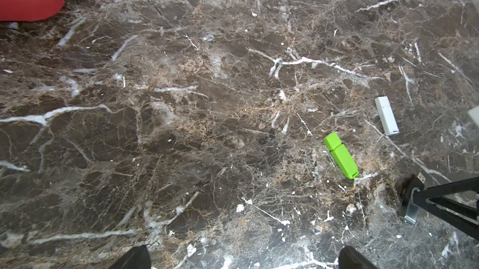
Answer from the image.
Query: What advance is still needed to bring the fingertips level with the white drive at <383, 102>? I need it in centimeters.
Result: About 22.6 centimeters
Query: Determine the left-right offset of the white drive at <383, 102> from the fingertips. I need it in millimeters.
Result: Right 214 millimeters
